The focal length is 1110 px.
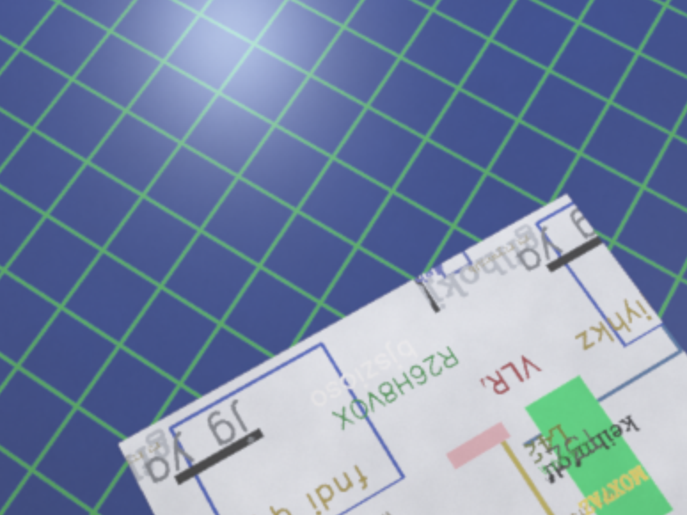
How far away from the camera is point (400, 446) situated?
1.419ft

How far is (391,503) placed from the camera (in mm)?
425

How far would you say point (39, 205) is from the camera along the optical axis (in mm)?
454

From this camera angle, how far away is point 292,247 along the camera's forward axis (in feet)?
1.498

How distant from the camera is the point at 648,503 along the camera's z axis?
433 millimetres
